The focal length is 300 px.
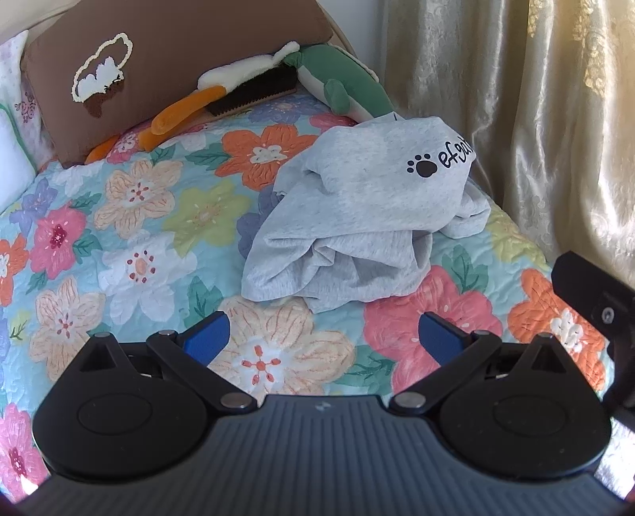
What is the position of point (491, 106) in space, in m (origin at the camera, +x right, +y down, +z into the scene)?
(0.403, -0.325, 0.556)

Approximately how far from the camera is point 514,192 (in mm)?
517

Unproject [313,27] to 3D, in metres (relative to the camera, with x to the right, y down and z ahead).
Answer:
(-0.014, -0.460, 0.504)

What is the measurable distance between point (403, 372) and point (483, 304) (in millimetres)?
132

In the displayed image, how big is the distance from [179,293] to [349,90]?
414mm

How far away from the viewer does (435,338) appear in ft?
0.392

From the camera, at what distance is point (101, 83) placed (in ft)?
1.254

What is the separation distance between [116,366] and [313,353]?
0.737ft

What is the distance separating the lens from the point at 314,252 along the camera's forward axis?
28.4 cm

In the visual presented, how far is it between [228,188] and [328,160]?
0.662ft

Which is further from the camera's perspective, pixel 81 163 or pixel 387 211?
pixel 81 163

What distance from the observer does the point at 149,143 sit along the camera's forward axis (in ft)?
1.504

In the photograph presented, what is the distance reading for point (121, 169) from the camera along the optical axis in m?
0.445

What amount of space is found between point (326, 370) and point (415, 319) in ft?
0.345

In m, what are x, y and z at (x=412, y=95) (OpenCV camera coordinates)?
(0.268, -0.437, 0.754)

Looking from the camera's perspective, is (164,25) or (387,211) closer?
(387,211)

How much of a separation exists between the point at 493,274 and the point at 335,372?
0.752ft

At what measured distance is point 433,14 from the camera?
548 mm

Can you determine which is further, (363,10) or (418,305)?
(363,10)

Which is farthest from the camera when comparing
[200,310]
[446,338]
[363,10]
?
[363,10]

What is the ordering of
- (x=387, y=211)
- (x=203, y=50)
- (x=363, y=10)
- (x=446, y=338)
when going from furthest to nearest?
(x=363, y=10)
(x=203, y=50)
(x=387, y=211)
(x=446, y=338)

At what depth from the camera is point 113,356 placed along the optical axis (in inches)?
2.71

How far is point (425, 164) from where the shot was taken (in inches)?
11.14
